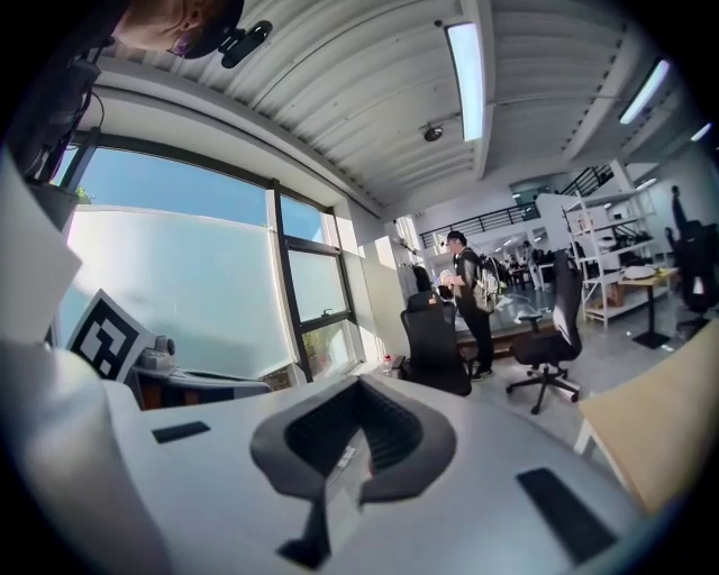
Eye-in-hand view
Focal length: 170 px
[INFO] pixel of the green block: No green block in this image.
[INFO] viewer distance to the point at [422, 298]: 153 centimeters.
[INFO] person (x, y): [466, 288]
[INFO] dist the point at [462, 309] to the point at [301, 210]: 218 centimeters.
